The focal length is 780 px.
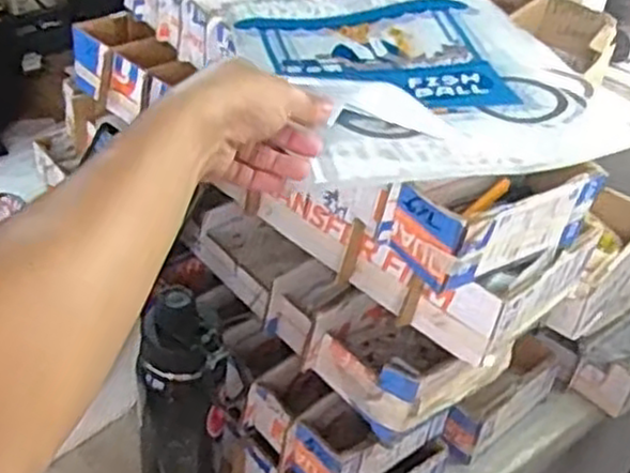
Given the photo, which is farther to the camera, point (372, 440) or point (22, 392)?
point (372, 440)

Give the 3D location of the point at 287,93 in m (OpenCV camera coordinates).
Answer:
(-0.018, -0.091, 0.493)

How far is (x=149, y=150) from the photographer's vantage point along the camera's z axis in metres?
0.404

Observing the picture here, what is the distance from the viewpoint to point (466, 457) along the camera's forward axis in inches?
34.36

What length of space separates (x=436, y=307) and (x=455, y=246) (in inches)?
4.25

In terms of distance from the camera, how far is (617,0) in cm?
107.5

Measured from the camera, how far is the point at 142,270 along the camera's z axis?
0.385 metres

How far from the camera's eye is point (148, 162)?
402 millimetres

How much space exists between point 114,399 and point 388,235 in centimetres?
43.5

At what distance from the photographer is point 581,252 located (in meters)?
0.679

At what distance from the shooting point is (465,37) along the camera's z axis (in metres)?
0.762

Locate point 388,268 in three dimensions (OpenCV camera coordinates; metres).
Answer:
(0.064, 0.028, 0.685)

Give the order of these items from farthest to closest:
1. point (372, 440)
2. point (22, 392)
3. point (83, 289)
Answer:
point (372, 440)
point (83, 289)
point (22, 392)

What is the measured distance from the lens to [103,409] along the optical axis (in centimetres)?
87.7

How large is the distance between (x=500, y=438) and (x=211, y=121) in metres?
0.622

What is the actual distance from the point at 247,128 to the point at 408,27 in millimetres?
362

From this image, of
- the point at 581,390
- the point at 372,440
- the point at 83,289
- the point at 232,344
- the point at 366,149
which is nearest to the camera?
the point at 83,289

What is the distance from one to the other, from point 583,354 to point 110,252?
0.726 meters

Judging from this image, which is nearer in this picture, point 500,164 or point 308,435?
point 500,164

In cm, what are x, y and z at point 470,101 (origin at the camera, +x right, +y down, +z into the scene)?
(13.3, -11.6, 67.6)

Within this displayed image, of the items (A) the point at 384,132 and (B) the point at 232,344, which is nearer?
(A) the point at 384,132

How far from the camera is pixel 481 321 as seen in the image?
24.77 inches

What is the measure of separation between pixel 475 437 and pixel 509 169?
1.218 ft
